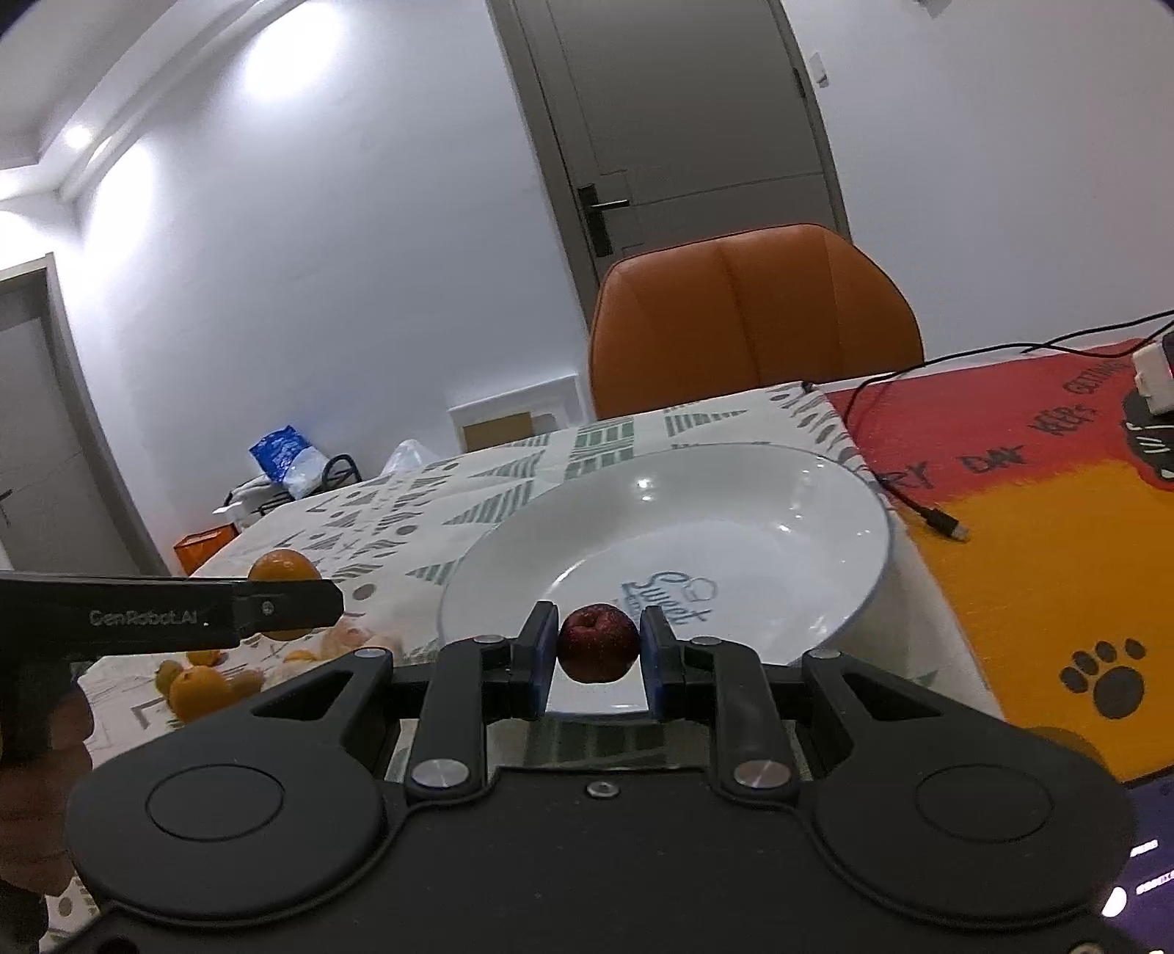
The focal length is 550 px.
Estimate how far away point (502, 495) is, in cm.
44.3
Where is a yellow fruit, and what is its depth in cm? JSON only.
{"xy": [197, 693], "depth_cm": 23.6}
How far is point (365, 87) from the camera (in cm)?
138.2
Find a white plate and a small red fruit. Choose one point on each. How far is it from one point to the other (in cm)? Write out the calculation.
White plate: pixel (756, 544), depth ≈ 27.5 cm
Small red fruit: pixel (596, 637), depth ≈ 12.0 cm
Gap in the image plane ≈ 8.0 cm
Depth gap = 27.5 - 12.0 = 15.5 cm
Straight-line distance = √(gap in the image plane² + depth gap²) = √(8.0² + 15.5²) = 17.4 cm
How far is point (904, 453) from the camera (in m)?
0.34
